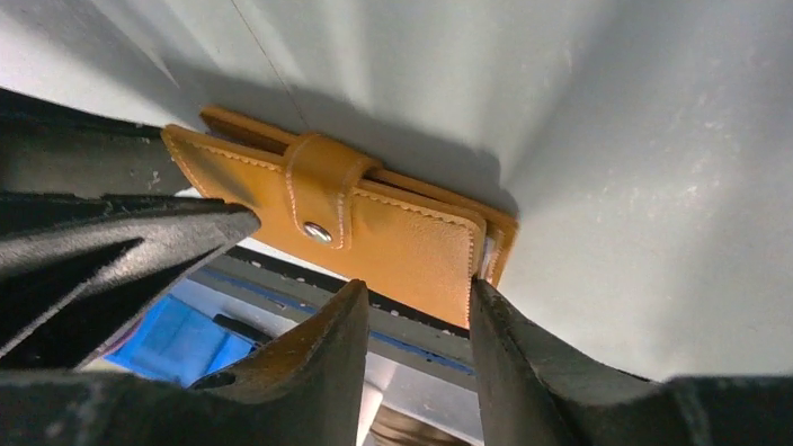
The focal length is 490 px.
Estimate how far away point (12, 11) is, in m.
0.15
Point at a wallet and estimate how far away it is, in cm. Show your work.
Location: (386, 229)
Endpoints: (162, 132), (499, 278)
Size in the image = sqrt((499 - 162)^2 + (278 - 132)^2) = 367 px
Actual size ≈ 11.4 cm
Distance = focal length * actual size / size in the image = 490 * 11.4 / 367 = 15.2 cm
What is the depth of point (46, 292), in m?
0.13
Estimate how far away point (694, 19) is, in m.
0.07
